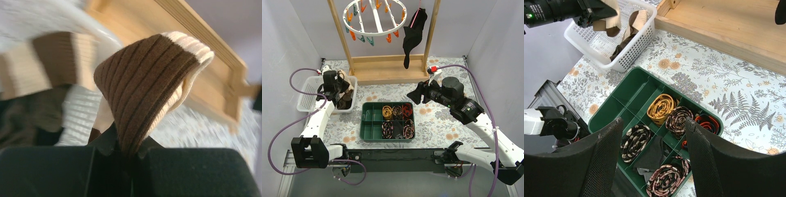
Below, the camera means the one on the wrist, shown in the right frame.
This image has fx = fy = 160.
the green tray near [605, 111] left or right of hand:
Left.
